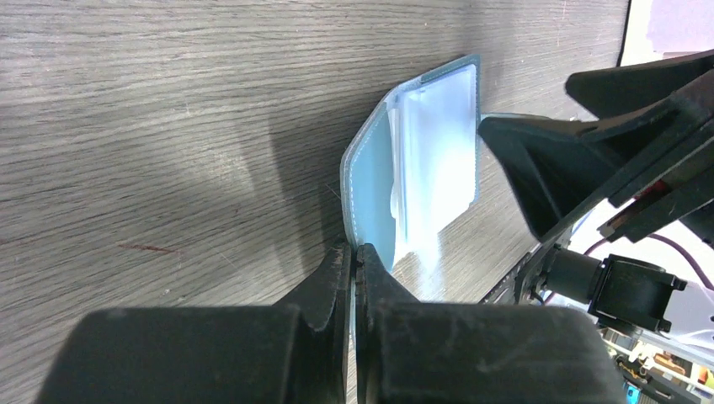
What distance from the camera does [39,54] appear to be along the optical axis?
84 mm

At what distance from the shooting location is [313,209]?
0.534 ft

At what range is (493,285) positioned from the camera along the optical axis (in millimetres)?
388

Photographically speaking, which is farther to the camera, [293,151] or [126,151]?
[293,151]

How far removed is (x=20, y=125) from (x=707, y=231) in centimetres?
23.9

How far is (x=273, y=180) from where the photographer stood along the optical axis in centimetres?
14.3

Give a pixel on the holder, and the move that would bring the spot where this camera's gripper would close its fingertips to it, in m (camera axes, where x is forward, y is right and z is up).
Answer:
[421,160], offset (0.054, 0.039, 0.043)

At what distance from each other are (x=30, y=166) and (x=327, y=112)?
0.10 metres

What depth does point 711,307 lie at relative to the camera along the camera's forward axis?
36.2 cm

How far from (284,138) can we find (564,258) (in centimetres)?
46.6

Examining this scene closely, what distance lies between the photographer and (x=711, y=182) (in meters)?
0.13

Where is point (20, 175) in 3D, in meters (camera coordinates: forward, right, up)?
(0.088, -0.082, 0.007)

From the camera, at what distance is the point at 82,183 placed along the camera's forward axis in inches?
3.83

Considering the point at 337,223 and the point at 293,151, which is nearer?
the point at 293,151

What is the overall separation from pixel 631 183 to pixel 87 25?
17.9cm

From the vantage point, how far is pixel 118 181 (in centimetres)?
10.4

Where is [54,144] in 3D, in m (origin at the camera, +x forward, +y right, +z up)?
(0.091, -0.076, 0.015)

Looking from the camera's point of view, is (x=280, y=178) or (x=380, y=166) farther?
(x=380, y=166)
